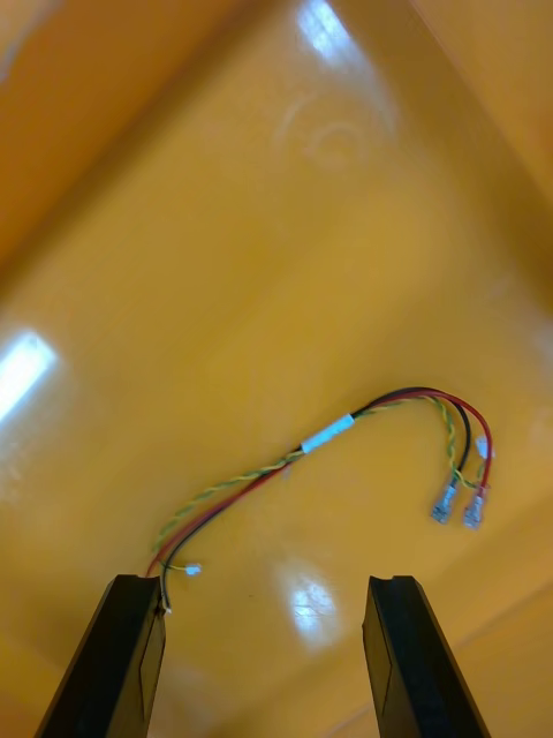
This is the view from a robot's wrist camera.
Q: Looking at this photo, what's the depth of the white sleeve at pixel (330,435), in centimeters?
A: Approx. 18.9 centimeters
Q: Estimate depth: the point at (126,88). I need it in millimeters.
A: Approx. 147 millimeters
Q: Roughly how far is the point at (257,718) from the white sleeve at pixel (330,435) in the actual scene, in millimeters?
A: Approx. 160 millimeters
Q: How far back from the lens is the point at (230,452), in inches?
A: Approx. 7.5 inches
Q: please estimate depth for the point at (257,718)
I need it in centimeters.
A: Approx. 23.0 centimeters
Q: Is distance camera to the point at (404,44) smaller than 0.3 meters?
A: Yes
